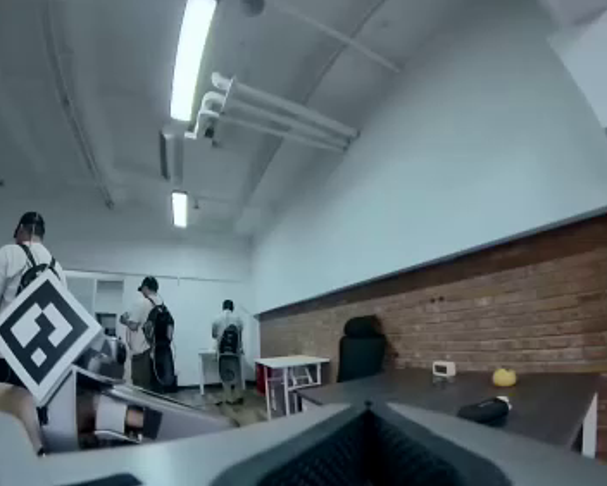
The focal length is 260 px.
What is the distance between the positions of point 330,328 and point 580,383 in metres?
2.217

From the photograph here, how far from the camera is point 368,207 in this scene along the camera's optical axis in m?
2.011

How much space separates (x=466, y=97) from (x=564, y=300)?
1.267m

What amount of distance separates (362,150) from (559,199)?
67.05 inches

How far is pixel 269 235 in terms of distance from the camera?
454.3cm

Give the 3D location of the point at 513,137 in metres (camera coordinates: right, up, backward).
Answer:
(0.976, 0.561, -0.964)

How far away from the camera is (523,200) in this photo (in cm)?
88.8

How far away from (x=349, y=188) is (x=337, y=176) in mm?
326

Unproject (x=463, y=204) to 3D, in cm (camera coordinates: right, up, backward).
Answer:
(82.7, 22.7, -119.8)

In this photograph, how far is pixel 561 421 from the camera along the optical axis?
1.140ft

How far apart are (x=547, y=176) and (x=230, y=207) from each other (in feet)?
14.748

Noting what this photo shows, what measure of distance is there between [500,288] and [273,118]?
2.194 metres

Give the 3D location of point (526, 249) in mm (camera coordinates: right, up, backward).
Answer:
(1047, -3, -940)

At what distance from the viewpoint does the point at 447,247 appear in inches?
49.37

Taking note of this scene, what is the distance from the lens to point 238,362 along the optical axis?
3.806m

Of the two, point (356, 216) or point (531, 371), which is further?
point (356, 216)

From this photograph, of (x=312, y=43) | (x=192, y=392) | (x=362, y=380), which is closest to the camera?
(x=362, y=380)

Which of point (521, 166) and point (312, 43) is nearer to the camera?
point (521, 166)

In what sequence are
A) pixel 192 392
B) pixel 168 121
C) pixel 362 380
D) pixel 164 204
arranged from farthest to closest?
pixel 164 204 → pixel 192 392 → pixel 168 121 → pixel 362 380

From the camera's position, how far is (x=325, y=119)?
7.561ft

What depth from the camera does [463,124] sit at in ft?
4.148

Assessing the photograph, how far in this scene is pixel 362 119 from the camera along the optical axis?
7.649 ft

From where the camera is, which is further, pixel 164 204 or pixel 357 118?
pixel 164 204
